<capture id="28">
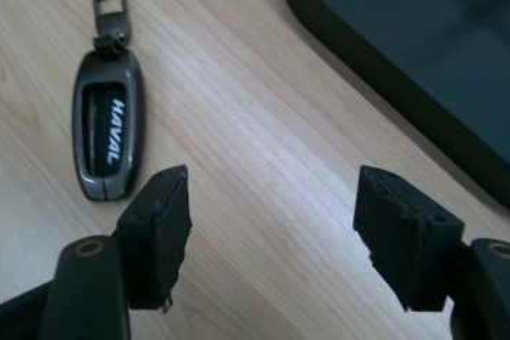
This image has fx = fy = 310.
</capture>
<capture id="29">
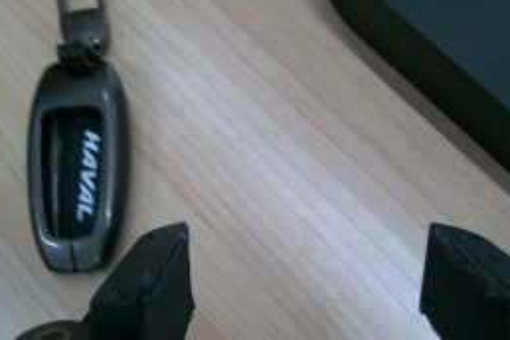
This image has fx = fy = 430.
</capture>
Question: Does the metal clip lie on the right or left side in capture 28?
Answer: Left

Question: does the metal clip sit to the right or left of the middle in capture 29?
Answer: Left

